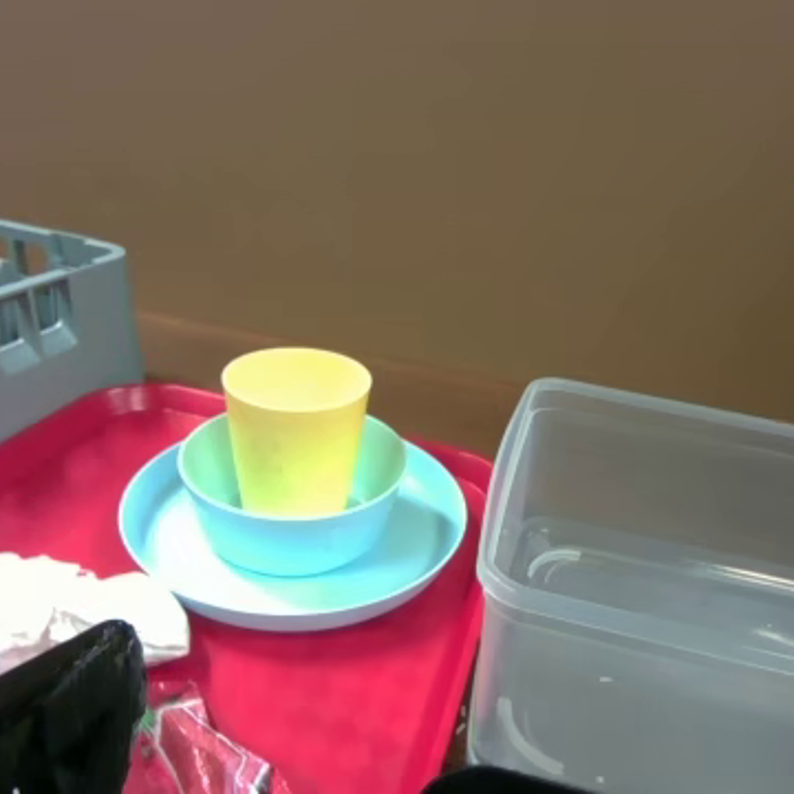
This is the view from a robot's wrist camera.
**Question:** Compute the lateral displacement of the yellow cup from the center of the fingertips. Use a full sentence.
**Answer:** Compared with the fingertips, the yellow cup sits off to the side by 4.0 in to the left.

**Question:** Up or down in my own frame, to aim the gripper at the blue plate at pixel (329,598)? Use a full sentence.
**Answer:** In the end effector's frame, the vertical direction toward the blue plate at pixel (329,598) is down.

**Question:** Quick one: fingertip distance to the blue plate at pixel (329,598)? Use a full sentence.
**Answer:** From the fingertips, the distance to the blue plate at pixel (329,598) comes to 10.6 in.

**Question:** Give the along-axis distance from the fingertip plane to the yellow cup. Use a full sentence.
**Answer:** For the fingertips to be even with the yellow cup, the arm must advance 10.6 in.

